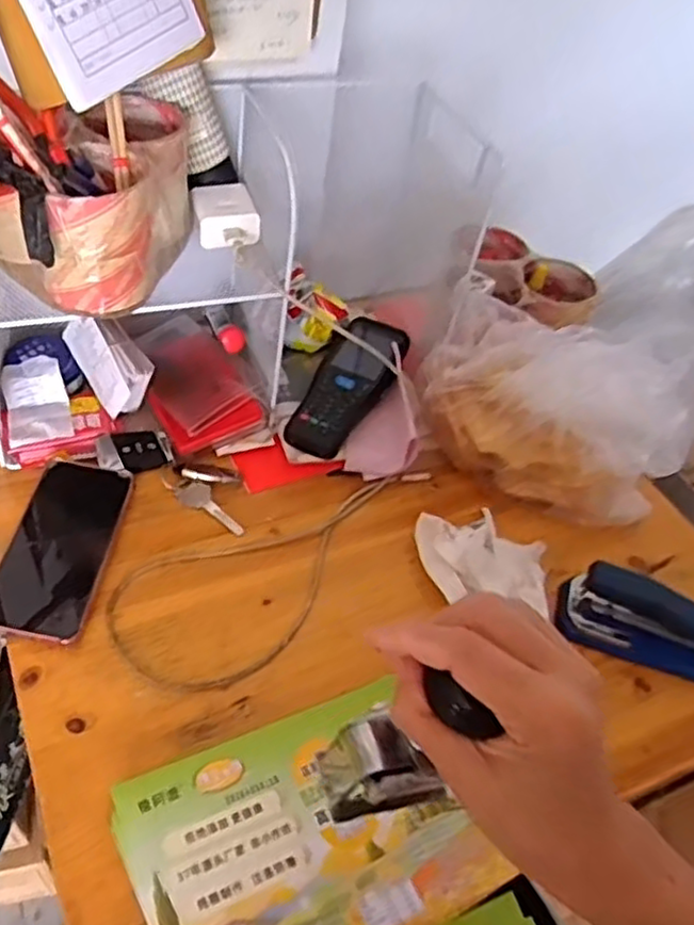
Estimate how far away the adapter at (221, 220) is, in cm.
62.4
